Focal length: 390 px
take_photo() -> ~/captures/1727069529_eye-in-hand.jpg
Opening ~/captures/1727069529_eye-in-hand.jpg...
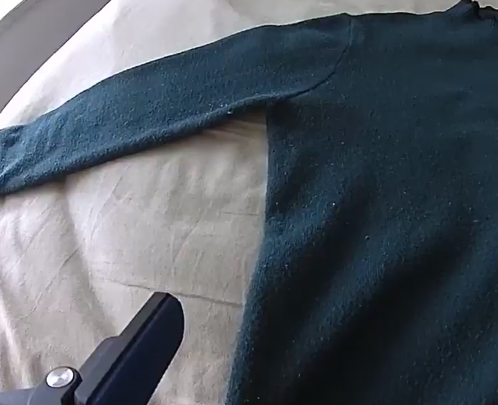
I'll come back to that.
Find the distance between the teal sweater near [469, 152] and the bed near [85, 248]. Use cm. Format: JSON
{"result_cm": 28.2}
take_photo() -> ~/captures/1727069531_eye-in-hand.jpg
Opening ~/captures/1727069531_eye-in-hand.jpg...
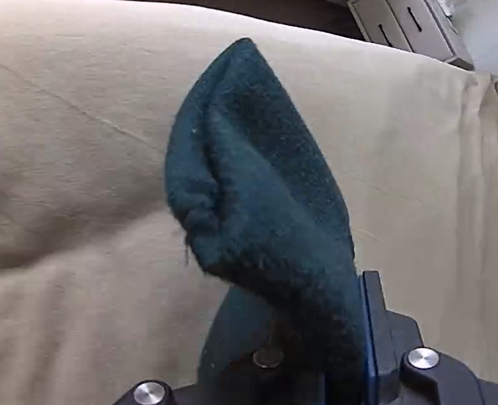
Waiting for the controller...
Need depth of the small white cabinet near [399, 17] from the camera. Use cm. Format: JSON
{"result_cm": 148.0}
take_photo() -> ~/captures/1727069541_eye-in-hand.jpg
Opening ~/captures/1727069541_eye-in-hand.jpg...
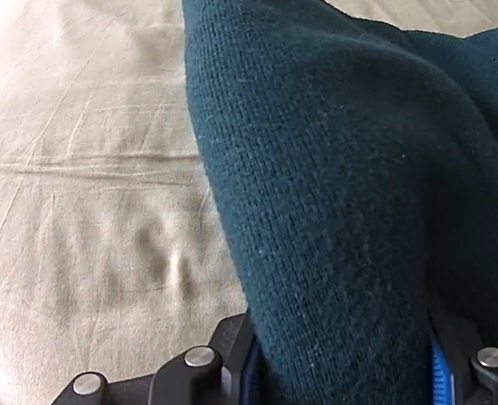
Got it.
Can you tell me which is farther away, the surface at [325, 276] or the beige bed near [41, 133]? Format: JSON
{"result": "beige bed near [41, 133]"}
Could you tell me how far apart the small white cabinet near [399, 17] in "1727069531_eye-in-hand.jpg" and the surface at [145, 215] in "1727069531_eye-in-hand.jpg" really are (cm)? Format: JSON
{"result_cm": 168.8}
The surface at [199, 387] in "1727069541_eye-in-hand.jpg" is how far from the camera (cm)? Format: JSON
{"result_cm": 7.4}
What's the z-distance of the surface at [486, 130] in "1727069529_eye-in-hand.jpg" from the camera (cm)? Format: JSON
{"result_cm": 25.7}
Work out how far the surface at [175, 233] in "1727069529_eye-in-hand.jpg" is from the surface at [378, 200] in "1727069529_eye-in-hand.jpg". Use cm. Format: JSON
{"result_cm": 13.0}
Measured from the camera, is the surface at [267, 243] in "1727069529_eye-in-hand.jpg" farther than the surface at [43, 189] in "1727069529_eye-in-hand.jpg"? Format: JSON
{"result": false}
